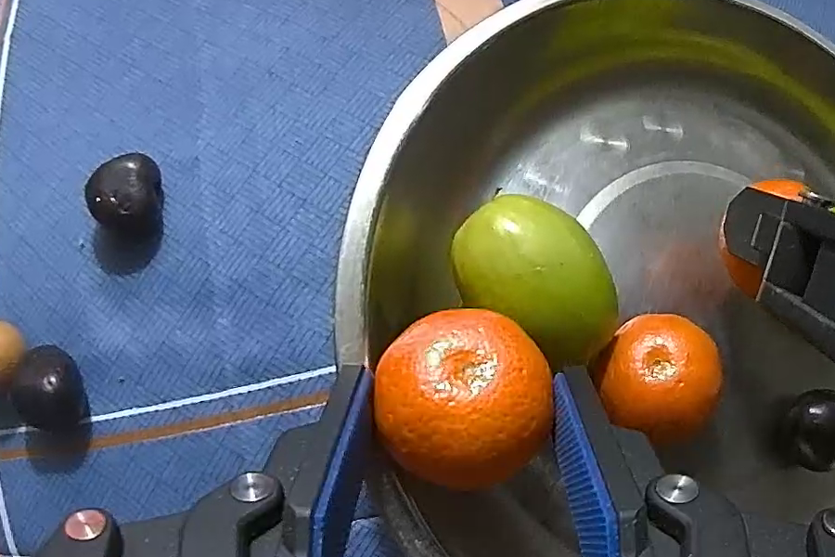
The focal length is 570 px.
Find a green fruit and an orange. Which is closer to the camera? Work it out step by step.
Green fruit: at (533, 268), depth ≈ 14.1 cm
Orange: at (462, 398), depth ≈ 10.6 cm
Comparison: 10.6 < 14.1
Answer: orange
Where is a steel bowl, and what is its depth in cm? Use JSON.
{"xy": [597, 13], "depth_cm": 18.1}
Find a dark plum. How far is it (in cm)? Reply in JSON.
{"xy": [819, 431], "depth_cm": 14.7}
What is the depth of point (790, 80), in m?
0.194
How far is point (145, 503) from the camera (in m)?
0.142
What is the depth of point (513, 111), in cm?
18.3
